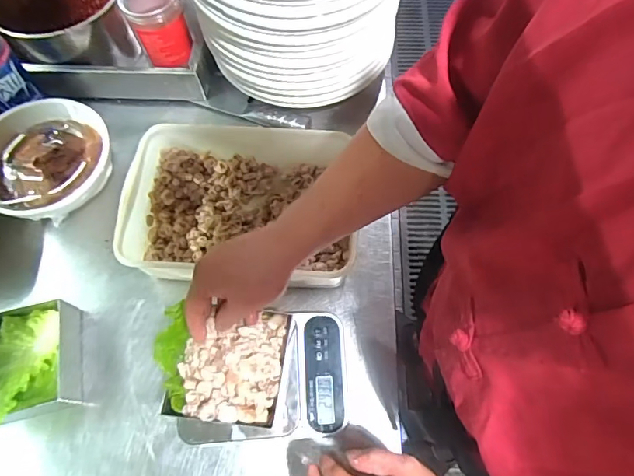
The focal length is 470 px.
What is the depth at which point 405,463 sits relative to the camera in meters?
0.43

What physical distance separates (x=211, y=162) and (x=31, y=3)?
41.7 cm

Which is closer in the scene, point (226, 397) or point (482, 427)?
point (482, 427)

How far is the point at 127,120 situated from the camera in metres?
0.78

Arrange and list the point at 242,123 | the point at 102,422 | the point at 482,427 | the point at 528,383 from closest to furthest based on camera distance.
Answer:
the point at 528,383
the point at 482,427
the point at 102,422
the point at 242,123

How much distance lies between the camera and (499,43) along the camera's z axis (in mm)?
316

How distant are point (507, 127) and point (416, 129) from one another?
0.302 feet

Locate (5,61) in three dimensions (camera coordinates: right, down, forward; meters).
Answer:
(-0.417, -0.238, 0.631)

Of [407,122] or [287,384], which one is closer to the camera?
[407,122]

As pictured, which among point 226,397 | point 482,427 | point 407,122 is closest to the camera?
point 482,427

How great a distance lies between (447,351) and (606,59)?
0.792 feet

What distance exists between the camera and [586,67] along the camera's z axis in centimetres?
23.7

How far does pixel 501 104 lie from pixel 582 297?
13.9cm

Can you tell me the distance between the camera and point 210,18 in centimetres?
59.7

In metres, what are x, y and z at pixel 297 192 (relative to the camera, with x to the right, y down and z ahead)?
(-0.028, -0.068, 0.682)

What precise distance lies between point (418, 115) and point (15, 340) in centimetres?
55.7

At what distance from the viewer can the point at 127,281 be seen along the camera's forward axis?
0.66m

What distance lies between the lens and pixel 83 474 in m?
0.56

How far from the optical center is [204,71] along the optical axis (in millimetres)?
744

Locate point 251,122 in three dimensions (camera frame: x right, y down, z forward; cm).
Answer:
(-10.4, -18.5, 73.6)

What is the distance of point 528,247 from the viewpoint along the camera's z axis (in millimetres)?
290

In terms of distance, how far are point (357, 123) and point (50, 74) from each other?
0.49m

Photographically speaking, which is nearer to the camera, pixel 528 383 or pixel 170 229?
pixel 528 383
